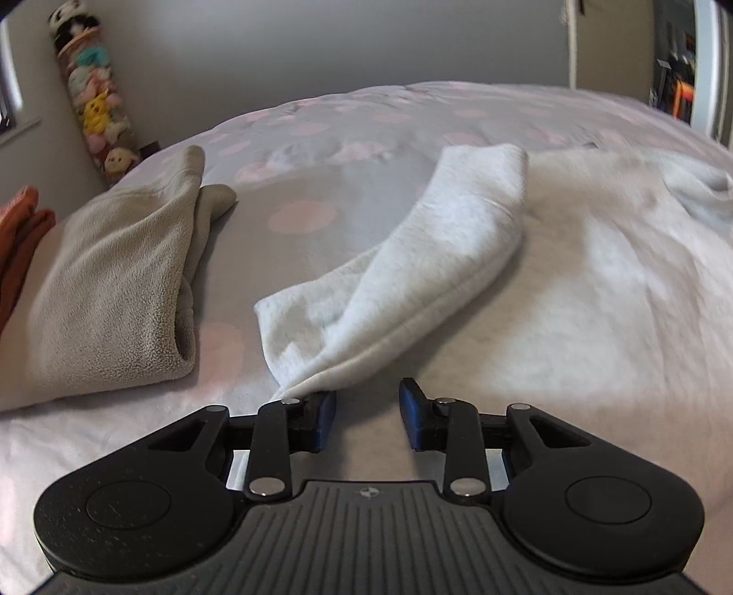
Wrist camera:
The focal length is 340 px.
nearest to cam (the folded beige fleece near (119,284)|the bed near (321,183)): The folded beige fleece
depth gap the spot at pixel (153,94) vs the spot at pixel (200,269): 39.7 inches
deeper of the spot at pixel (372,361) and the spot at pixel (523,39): The spot at pixel (523,39)
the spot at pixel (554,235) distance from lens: 8.8 inches
